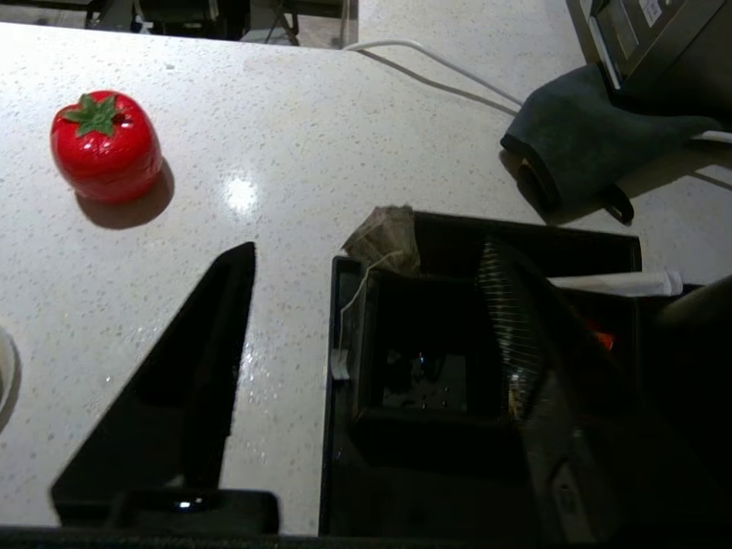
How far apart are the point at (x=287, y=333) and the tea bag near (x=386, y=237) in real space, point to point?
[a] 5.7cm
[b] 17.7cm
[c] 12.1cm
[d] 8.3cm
[c]
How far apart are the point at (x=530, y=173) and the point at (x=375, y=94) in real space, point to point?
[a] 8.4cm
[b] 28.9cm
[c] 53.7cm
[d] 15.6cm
[d]
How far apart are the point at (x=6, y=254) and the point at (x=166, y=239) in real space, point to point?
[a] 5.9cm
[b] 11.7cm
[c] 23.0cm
[b]
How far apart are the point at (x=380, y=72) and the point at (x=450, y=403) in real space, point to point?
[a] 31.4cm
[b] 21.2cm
[a]
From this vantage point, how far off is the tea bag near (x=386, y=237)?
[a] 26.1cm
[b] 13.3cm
[a]
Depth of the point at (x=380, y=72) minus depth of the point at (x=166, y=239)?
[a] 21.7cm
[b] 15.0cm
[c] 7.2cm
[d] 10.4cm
[d]
